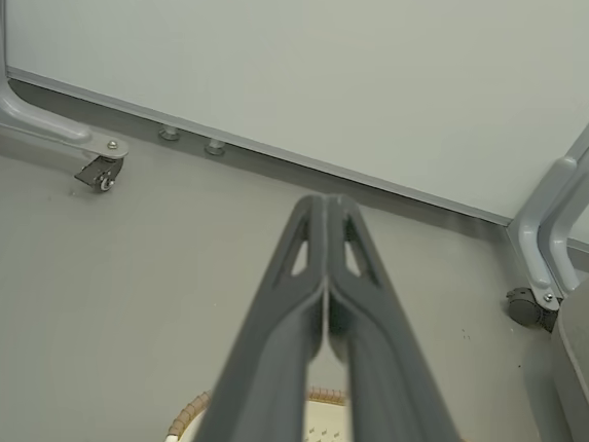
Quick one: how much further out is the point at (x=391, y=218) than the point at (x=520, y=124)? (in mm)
131
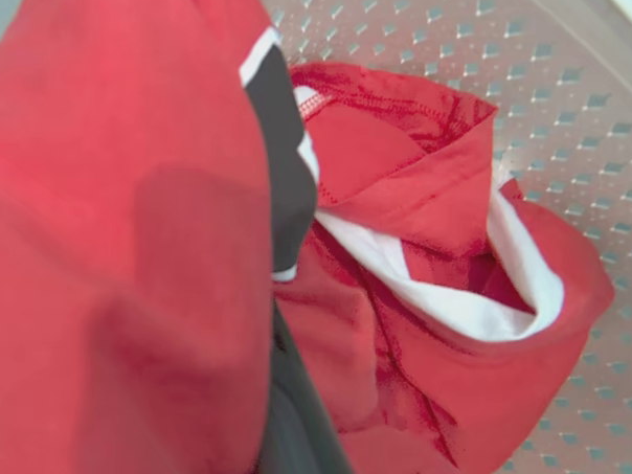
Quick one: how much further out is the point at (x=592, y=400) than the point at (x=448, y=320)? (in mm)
56
